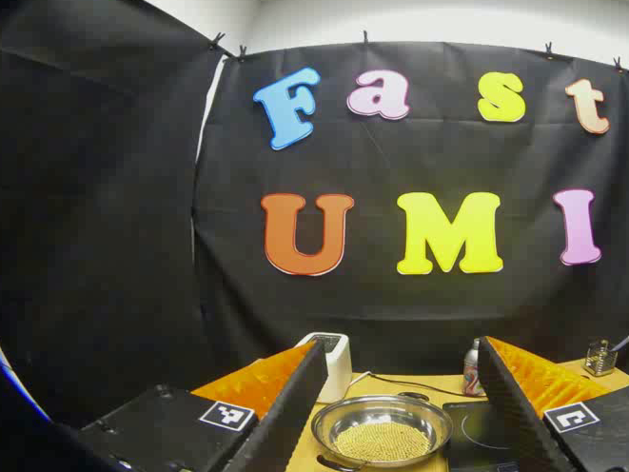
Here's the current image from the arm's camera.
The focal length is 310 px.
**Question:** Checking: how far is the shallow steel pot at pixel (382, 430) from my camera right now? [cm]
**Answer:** 51.8 centimetres

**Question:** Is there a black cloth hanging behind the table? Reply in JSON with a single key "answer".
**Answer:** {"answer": "yes"}

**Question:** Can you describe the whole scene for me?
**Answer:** A gripper with two orange and black fingers reaches toward a wooden table holding a shiny metal pan of small yellowish grains, a white appliance, a bottle and a dark cooktop. Behind the table hangs a black cloth decorated with big colourful letters that spell "Fast UMI".

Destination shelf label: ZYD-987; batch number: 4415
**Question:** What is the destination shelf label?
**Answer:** ZYD-987

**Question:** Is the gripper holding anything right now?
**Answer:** No, it looks empty.

